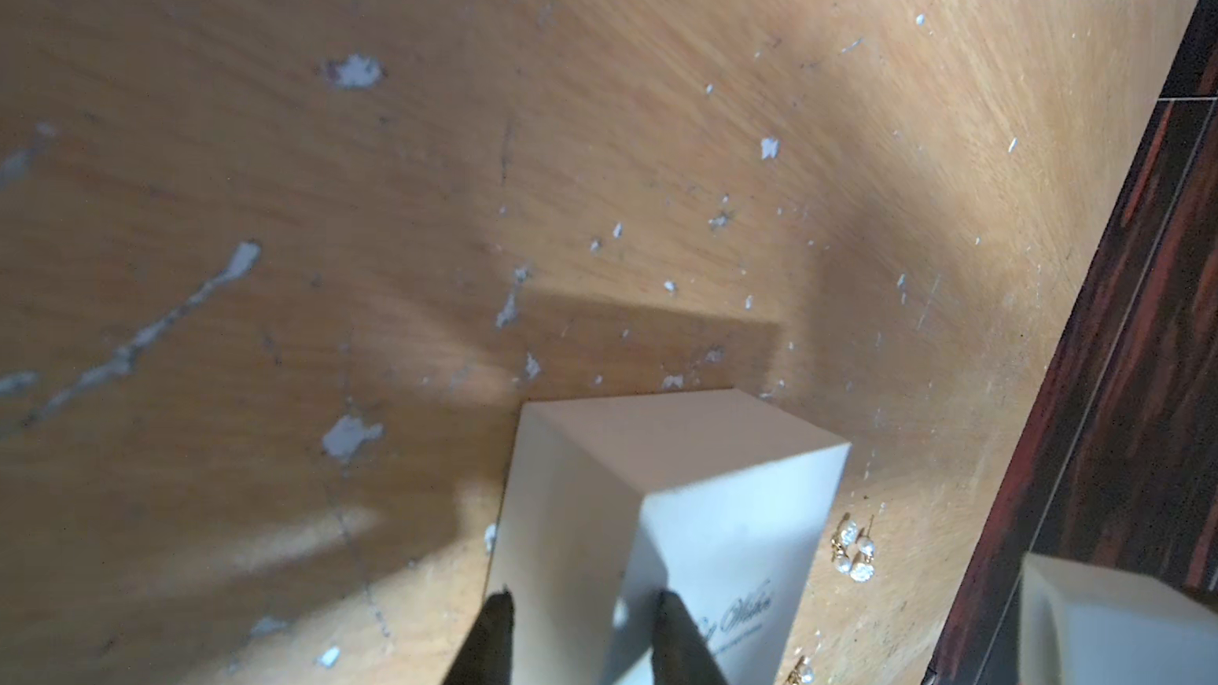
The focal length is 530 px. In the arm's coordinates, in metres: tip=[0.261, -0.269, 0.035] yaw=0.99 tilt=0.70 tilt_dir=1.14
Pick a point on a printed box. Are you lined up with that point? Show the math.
Printed box: at (720, 527)
Where the gripper would land if it went straight down: (564, 613)
Offset right in the image ≈ 0.026 m
Offset up in the image ≈ 0.011 m
Image right, in the arm's axes = (cos(yaw), sin(yaw)) = (cos(0.99), sin(0.99)) = (0.549, 0.836)
Image up, in the arm's axes = (-sin(yaw), cos(yaw)) = (-0.836, 0.549)
Move = offset right × image right + offset up × image up = 0.026 × (0.549, 0.836) + 0.011 × (-0.836, 0.549) = (0.005, 0.028) m
New position = tip + move = (0.261, -0.269) + (0.005, 0.028) = (0.266, -0.241) m
Distance to move = √(0.005² + 0.028²) = 0.028 m
Lined up (within 0.02 m)? 0.028 ≥ 0.02, so no
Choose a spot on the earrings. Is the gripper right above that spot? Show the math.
Earrings: at (856, 550)
Where the gripper would land if it went straight down: (564, 613)
Offset right in the image ≈ 0.216 m
Offset up in the image ≈ -0.134 m, after correcting for the viewing angle (in raw pixels, the point is above the landing spot)
Image right, in the arm's axes = (cos(yaw), sin(yaw)) = (cos(0.99), sin(0.99)) = (0.549, 0.836)
Image up, in the arm's axes = (-sin(yaw), cos(yaw)) = (-0.836, 0.549)
Move = offset right × image right + offset up × image up = 0.216 × (0.549, 0.836) + (-0.134) × (-0.836, 0.549) = (0.231, 0.107) m
New position = tip + move = (0.261, -0.269) + (0.231, 0.107) = (0.492, -0.162) m
Distance to move = √(0.231² + 0.107²) = 0.255 m
Lined up (within 0.02 m)? 0.255 ≥ 0.02, so no
